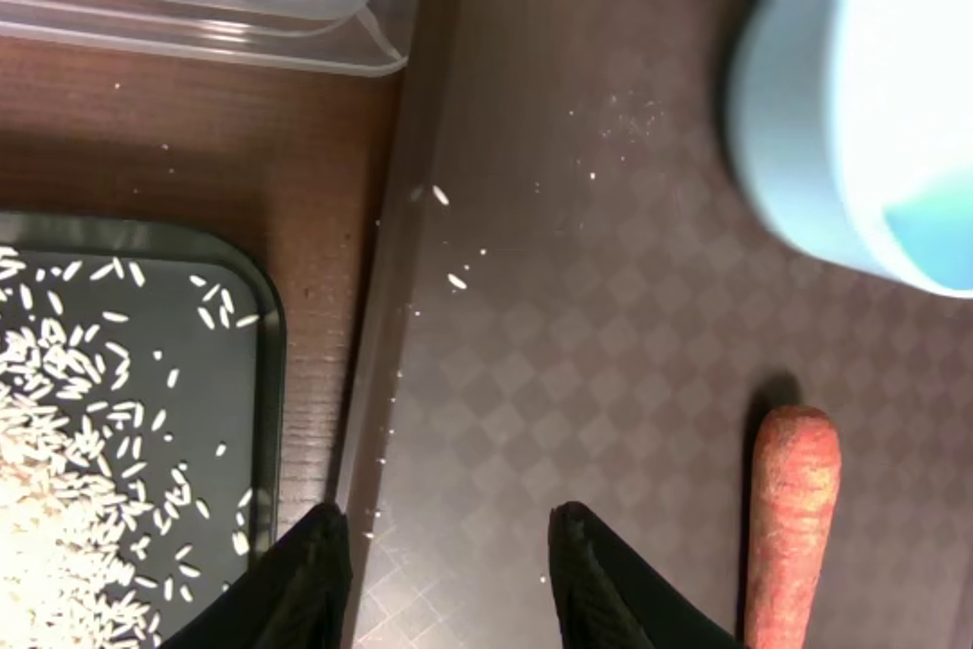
> how far is the hand from the orange-brown stick near (797, 444) at the finger tips
Tell me briefly.
roughly 0.165 m
